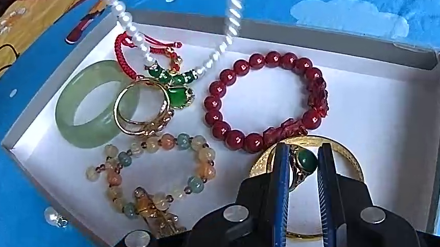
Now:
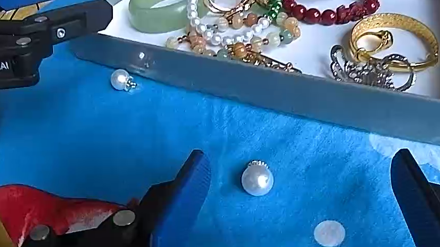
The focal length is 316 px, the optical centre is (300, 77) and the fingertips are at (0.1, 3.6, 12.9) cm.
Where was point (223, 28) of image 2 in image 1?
[138, 154]
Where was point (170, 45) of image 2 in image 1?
[87, 181]
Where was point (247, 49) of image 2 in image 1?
[151, 207]
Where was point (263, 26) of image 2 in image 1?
[180, 152]
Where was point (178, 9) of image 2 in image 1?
[97, 125]
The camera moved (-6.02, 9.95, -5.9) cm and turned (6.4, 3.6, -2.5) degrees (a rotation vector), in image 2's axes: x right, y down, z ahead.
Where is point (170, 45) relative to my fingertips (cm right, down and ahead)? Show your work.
Same point in image 1: (87, 181)
Lens distortion: too large to triangulate
Estimated depth ≈ 20.7 cm
Right of the camera ≈ -9.1 cm
Down from the camera ≈ -2.3 cm
Offset = (right, down, depth) - fingertips = (-9.1, -2.3, 20.7) - (0.1, 3.6, 12.9) = (-9.2, -5.9, 7.8) cm
Is that point where the fingertips would close? no
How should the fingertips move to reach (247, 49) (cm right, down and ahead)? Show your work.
Same point in image 1: (151, 207)
Lens distortion: too large to triangulate
Estimated depth ≈ 19.2 cm
Right of the camera = (x - centre x) × depth / focal length = (247 - 300) × 19.2 / 316 = -3.2 cm
Down from the camera = (y - centre y) × depth / focal length = (49 - 77) × 19.2 / 316 = -1.7 cm
Offset = (right, down, depth) - fingertips = (-3.2, -1.7, 19.2) - (0.1, 3.6, 12.9) = (-3.3, -5.3, 6.3) cm
Is that point where the fingertips would close? no
